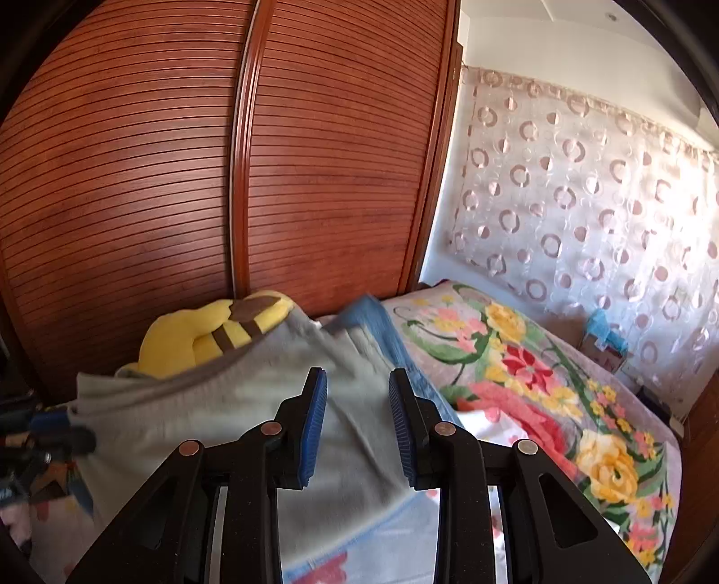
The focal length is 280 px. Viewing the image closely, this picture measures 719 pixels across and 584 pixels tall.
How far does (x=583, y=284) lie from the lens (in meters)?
1.22

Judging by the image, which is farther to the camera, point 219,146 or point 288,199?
point 288,199

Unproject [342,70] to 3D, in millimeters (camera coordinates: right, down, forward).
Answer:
(-43, -639, 556)

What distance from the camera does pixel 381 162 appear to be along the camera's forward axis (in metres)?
0.81

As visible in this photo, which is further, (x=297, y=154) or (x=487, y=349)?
(x=487, y=349)

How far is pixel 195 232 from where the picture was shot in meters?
0.58

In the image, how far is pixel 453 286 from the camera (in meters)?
1.11

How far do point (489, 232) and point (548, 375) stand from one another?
1181 millimetres

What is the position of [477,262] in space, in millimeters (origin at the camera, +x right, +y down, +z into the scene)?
(803, -309, 1775)

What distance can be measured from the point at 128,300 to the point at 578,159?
2.02 metres

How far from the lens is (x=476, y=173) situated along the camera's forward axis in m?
1.59

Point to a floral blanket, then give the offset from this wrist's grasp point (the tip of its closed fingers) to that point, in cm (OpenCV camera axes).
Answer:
(539, 382), offset (54.2, 18.7, 56.6)

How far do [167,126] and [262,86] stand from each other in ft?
0.77

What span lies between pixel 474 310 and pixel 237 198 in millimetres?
851

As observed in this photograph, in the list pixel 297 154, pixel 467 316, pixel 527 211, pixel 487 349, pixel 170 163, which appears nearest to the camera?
pixel 170 163

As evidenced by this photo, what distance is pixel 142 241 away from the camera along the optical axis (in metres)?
0.49

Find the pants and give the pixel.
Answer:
(202, 418)

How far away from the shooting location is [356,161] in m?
0.75

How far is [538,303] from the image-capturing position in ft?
4.85
